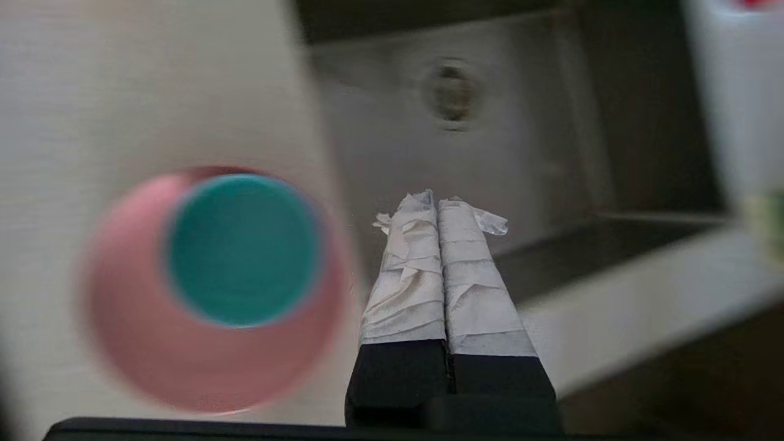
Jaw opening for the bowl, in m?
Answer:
0.106
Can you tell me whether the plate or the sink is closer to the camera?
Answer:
plate
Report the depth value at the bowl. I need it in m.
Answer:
0.313
